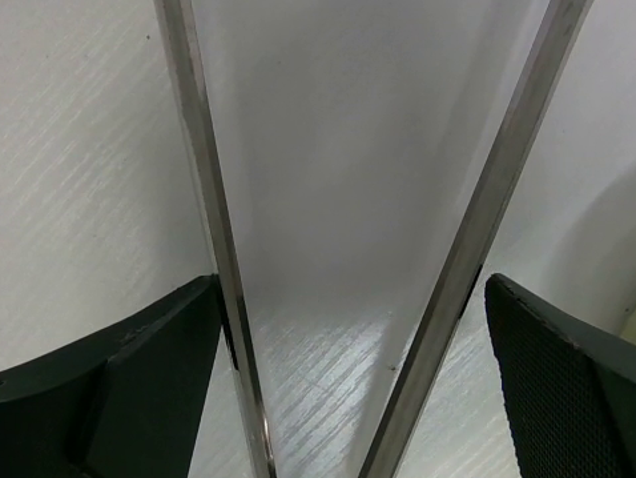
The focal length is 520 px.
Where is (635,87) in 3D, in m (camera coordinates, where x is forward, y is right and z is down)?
(0.141, 0.091, -0.043)

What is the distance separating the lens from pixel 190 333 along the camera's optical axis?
4.95 inches

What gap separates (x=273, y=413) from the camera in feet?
0.542

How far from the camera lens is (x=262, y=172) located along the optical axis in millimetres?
146

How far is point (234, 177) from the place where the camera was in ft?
0.478

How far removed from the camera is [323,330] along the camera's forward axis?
159 mm

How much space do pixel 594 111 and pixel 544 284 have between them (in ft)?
0.174

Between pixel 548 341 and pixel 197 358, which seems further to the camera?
pixel 197 358

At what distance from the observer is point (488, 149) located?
0.145 m

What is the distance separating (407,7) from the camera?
13.5 centimetres

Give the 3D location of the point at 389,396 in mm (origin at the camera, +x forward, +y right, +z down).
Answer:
(165, 23, 50)

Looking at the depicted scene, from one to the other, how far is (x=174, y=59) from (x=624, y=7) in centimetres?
12.4

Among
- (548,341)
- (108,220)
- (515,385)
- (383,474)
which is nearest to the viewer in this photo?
(548,341)

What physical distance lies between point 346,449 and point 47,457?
4.56 inches

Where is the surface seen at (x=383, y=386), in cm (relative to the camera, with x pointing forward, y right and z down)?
(16.4, 2.1, 4.6)

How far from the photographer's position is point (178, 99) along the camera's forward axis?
0.140m

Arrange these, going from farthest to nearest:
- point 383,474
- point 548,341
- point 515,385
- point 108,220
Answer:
point 383,474, point 108,220, point 515,385, point 548,341

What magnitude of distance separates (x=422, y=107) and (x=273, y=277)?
0.212ft

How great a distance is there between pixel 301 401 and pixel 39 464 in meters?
0.103

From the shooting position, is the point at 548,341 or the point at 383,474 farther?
the point at 383,474

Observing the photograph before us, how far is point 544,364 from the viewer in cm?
10.3

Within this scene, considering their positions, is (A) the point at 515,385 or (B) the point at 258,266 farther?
(B) the point at 258,266
